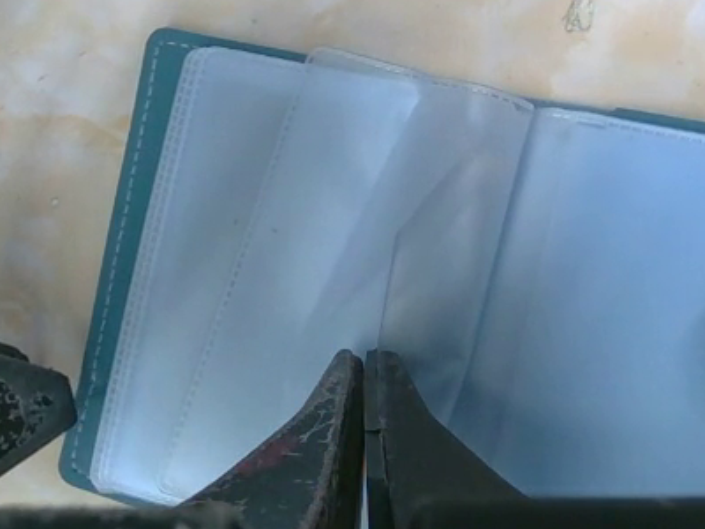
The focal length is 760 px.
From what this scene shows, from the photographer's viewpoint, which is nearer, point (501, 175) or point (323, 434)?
point (323, 434)

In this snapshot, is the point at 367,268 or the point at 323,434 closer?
the point at 323,434

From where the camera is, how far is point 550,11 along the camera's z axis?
15.3 centimetres

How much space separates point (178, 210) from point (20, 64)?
0.06 metres

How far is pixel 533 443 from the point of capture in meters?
0.15

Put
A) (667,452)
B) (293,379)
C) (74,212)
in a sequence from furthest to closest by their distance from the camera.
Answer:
(74,212)
(293,379)
(667,452)

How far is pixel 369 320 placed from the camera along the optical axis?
0.510 ft

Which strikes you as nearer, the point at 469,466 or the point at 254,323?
the point at 469,466

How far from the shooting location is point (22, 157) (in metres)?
0.18

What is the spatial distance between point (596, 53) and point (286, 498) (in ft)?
0.37

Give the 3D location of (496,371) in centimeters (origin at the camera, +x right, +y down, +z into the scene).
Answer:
(2.9, 2.1, 15.0)

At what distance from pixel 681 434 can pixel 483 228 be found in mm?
54

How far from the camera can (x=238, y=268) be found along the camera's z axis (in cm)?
16.4

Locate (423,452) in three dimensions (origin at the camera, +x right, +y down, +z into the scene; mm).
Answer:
(9, 23, 93)

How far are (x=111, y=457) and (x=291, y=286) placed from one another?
57mm

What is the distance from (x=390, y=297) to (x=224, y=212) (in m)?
0.04

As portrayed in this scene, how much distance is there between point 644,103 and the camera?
14.8 centimetres

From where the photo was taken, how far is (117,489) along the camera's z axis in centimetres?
17.1

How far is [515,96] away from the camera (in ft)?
0.50

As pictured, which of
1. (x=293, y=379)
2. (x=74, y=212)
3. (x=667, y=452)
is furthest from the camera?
(x=74, y=212)

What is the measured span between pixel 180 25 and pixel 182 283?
59 millimetres

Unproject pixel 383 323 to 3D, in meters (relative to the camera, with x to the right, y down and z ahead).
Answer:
(0.006, 0.012, 0.155)

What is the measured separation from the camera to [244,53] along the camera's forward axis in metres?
0.17
